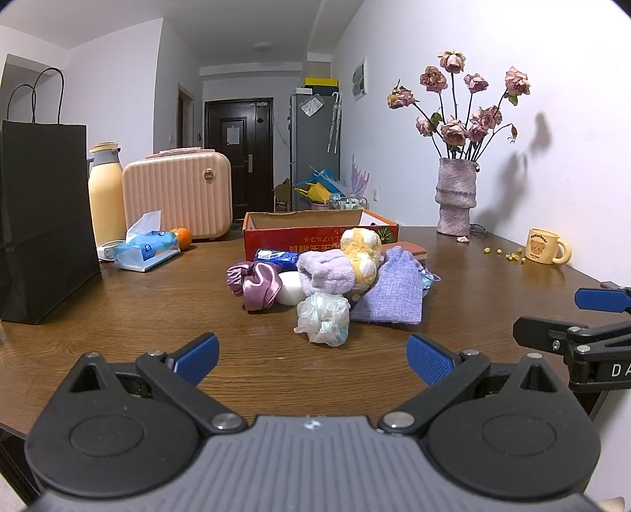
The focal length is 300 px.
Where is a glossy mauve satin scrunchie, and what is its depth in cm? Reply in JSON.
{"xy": [257, 281], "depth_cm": 39.4}
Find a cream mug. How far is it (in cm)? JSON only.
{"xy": [542, 246], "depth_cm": 58.9}
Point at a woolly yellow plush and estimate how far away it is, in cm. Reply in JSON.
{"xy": [360, 244], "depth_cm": 41.4}
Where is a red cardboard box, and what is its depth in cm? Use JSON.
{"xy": [296, 232], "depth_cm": 57.9}
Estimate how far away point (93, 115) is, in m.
2.18
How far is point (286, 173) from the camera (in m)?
4.91
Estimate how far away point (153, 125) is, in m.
2.41
